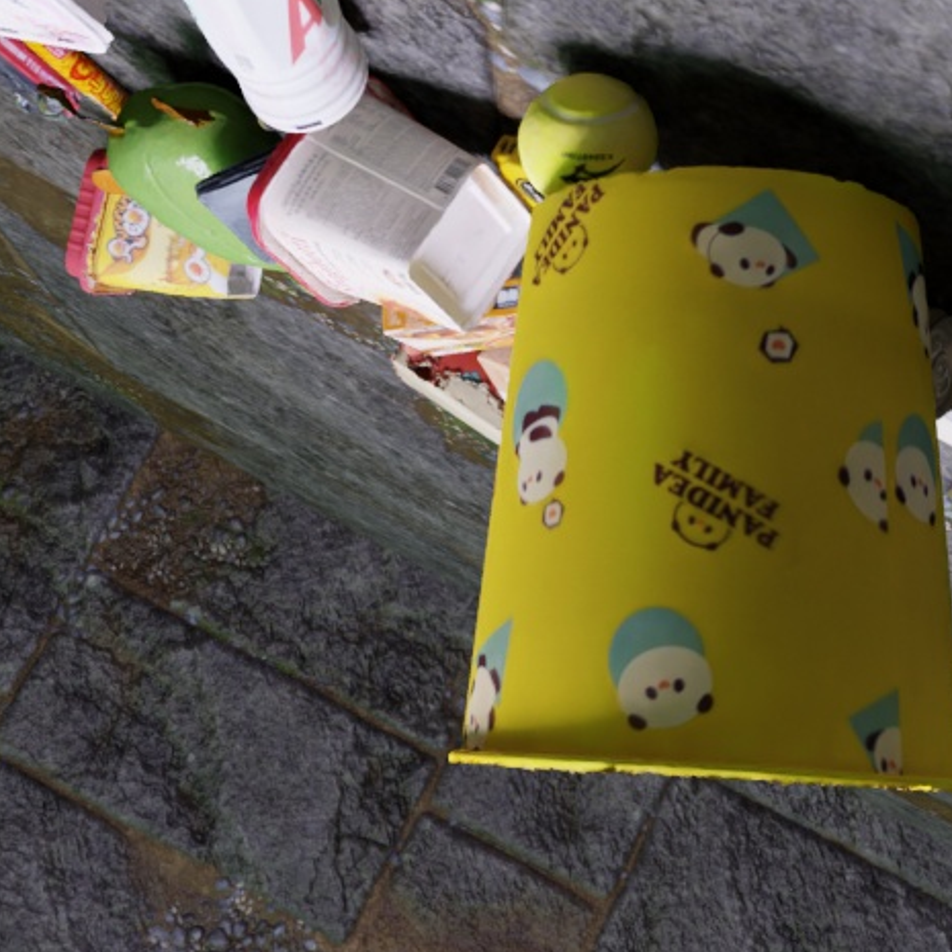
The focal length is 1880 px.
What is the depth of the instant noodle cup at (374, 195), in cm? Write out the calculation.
Edge pixels: (272, 153), (504, 286)
Real size ≈ 14.9 cm
Size in pixels = √((504 − 272)² + (286 − 153)²) = 267 px
Distance from the camera = focal length × real size ÷ size in pixels = 1880 × 14.9 ÷ 267 = 104.9 cm
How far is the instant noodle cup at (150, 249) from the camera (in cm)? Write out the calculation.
Edge pixels: (84, 163), (259, 293)
Real size ≈ 16.2 cm
Size in pixels = √((259 − 84)² + (293 − 163)²) = 218 px
Distance from the camera = focal length × real size ÷ size in pixels = 1880 × 16.2 ÷ 218 = 139.7 cm
